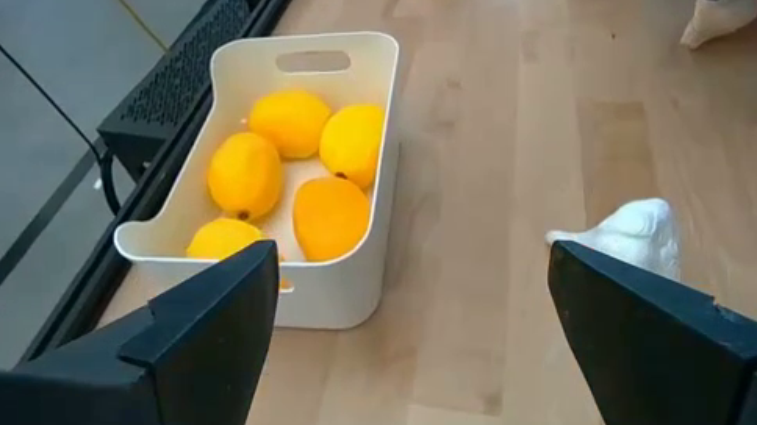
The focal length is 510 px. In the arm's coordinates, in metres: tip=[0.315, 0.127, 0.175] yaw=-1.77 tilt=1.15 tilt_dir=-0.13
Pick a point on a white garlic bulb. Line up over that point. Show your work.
White garlic bulb: at (721, 14)
Spot straight below the gripper: below the picture
Offset right in the picture ≈ 0.253 m
Offset up in the picture ≈ 0.322 m
Picture right, in the arm's axes = (cos(yaw), sin(yaw)) = (cos(-1.77), sin(-1.77)) = (-0.198, -0.980)
Picture up, in the arm's axes = (-sin(yaw), cos(yaw)) = (0.980, -0.198)
Move = offset right · picture right + offset up · picture up = 0.253 · (-0.198, -0.980) + 0.322 · (0.980, -0.198) = (0.265, -0.312) m
Target = tip + move = (0.315, 0.127) + (0.265, -0.312) = (0.580, -0.185) m
Length of the move = √(0.265² + (-0.312)²) = 0.409 m
Lined up before the move (within 0.02 m)? 0.409 ≥ 0.02, so no
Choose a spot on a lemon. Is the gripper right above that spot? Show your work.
Lemon: at (246, 164)
Spot straight below the gripper: below the picture
Offset right in the picture ≈ -0.116 m
Offset up in the picture ≈ 0.186 m
Picture right, in the arm's axes = (cos(yaw), sin(yaw)) = (cos(-1.77), sin(-1.77)) = (-0.198, -0.980)
Picture up, in the arm's axes = (-sin(yaw), cos(yaw)) = (0.980, -0.198)
Move = offset right · picture right + offset up · picture up = -0.116 · (-0.198, -0.980) + 0.186 · (0.980, -0.198) = (0.205, 0.077) m
Target = tip + move = (0.315, 0.127) + (0.205, 0.077) = (0.520, 0.204) m
Length of the move = √(0.205² + 0.077²) = 0.219 m
Lined up (within 0.02 m)? 0.219 ≥ 0.02, so no
